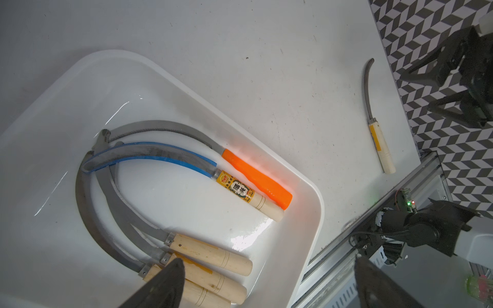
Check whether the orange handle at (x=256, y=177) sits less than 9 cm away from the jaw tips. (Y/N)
N
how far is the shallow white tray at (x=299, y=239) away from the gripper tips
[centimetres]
21.3 cm
